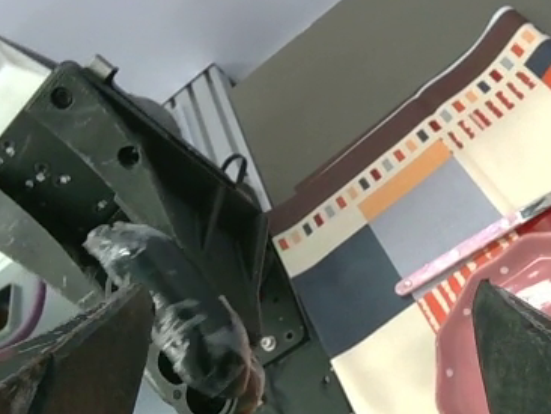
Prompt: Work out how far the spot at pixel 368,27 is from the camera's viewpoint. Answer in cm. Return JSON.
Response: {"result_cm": 64}

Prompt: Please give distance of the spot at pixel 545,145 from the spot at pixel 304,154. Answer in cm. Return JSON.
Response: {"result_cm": 25}

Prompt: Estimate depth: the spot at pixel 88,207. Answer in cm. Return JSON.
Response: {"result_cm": 25}

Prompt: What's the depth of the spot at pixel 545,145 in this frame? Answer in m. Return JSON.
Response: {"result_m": 0.46}

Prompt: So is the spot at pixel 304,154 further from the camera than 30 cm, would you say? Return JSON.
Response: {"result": true}

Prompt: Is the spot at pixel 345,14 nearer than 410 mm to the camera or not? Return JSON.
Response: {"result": false}

